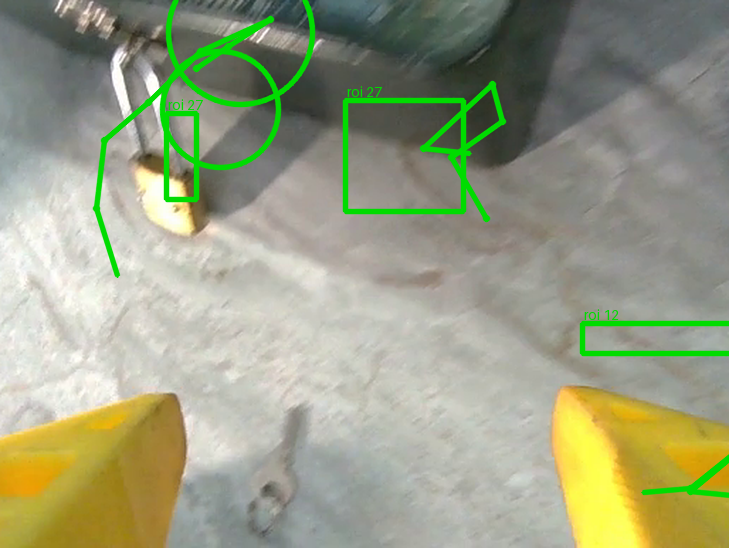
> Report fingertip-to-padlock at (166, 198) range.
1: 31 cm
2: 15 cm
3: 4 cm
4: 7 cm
2
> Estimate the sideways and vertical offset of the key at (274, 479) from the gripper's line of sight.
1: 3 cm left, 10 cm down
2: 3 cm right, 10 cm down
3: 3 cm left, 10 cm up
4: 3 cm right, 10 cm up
1
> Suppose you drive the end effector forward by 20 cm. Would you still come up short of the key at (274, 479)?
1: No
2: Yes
1
